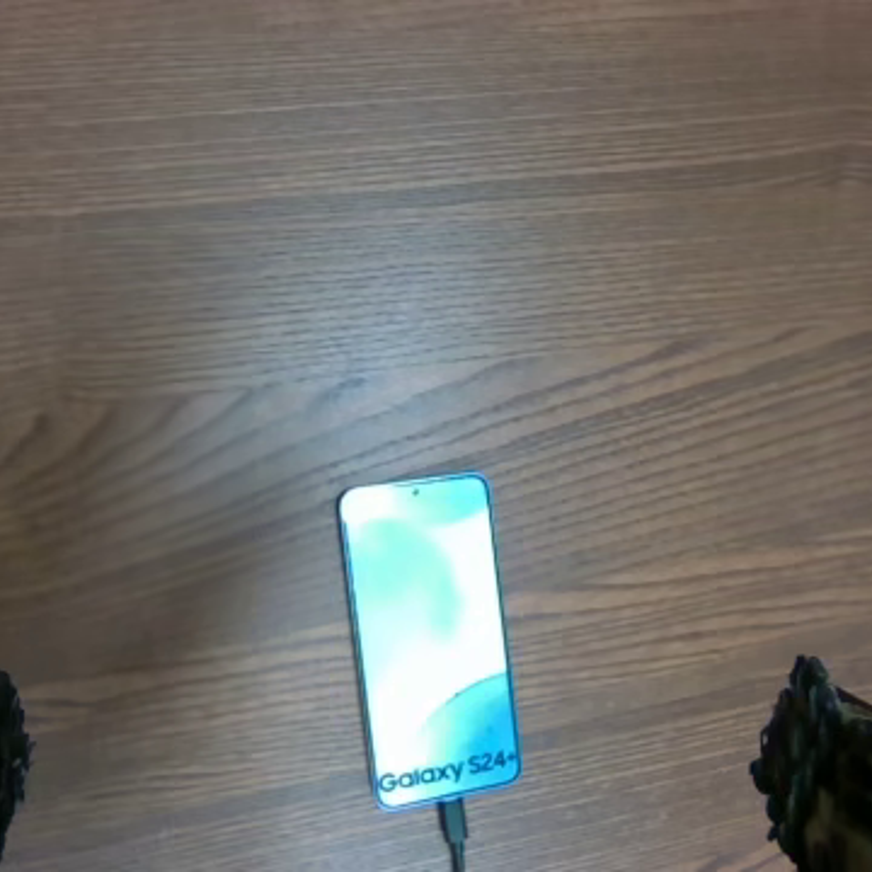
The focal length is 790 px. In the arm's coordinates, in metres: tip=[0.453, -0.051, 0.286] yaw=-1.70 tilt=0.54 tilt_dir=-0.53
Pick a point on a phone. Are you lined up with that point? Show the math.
Phone: pixel (437, 686)
Spot straight below the gripper: (266, 530)
Offset right in the picture ≈ 0.084 m
Offset up in the picture ≈ -0.077 m
Picture right, in the arm's axes = (cos(yaw), sin(yaw)) = (cos(-1.70), sin(-1.70)) = (-0.129, -0.992)
Picture up, in the arm's axes = (-sin(yaw), cos(yaw)) = (0.992, -0.129)
Move = offset right × picture right + offset up × picture up = 0.084 × (-0.129, -0.992) + (-0.077) × (0.992, -0.129) = (-0.087, -0.073) m
New position = tip + move = (0.453, -0.051) + (-0.087, -0.073) = (0.366, -0.124) m
Length of the move = √((-0.087)² + (-0.073)²) = 0.114 m
Lined up (within 0.02 m)? 0.114 ≥ 0.02, so no
